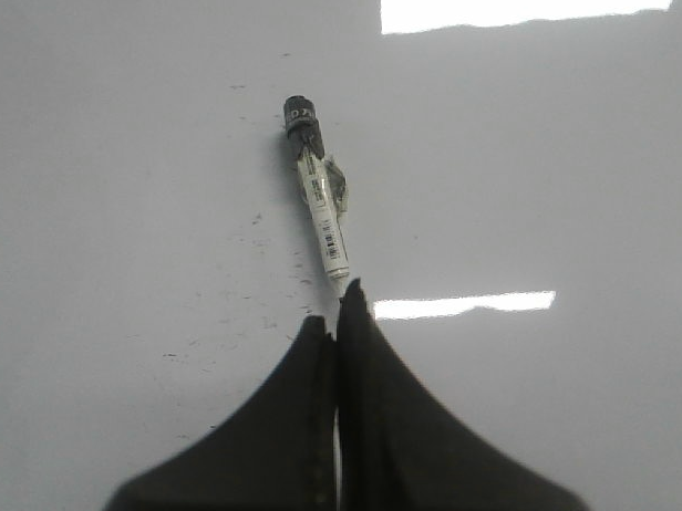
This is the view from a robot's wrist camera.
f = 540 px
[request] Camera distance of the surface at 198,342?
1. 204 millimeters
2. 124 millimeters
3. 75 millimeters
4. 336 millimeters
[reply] 4. 336 millimeters
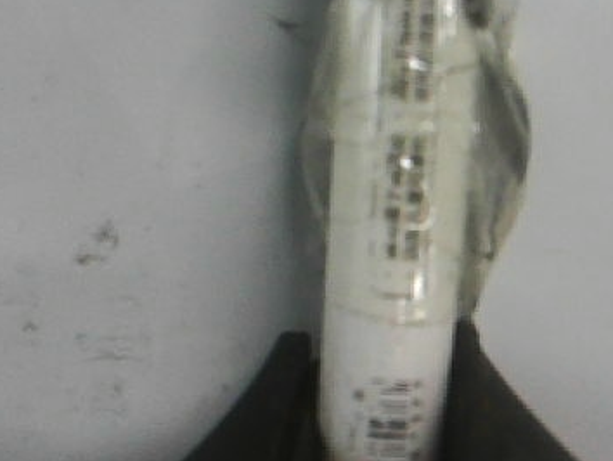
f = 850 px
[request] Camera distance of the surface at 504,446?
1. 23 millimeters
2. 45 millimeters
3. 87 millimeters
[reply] 3. 87 millimeters
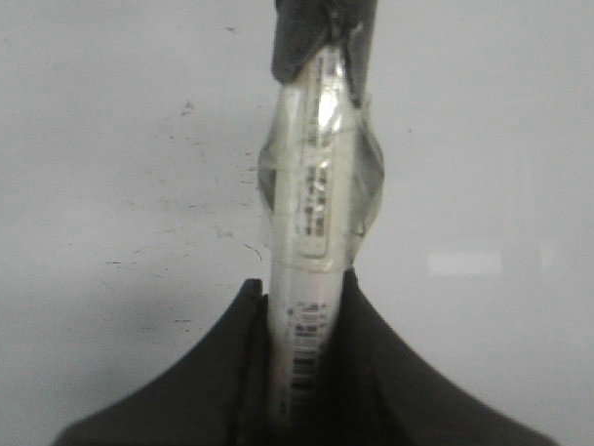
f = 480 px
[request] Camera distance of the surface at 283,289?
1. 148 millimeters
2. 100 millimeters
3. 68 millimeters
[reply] 2. 100 millimeters
